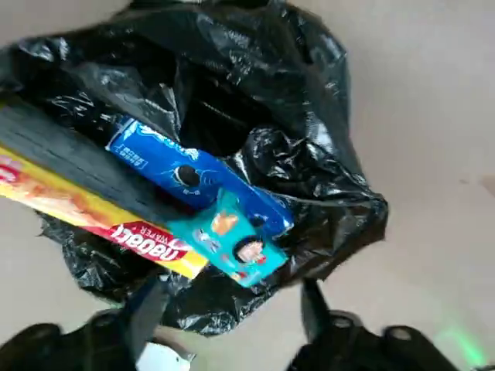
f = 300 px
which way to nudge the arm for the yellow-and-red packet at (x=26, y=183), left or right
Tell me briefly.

Easy: left.

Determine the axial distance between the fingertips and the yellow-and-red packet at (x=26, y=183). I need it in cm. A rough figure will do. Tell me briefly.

Looks like 4 cm.

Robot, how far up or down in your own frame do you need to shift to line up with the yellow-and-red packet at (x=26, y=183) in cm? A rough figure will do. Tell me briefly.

Moving 5 cm up aligns it.

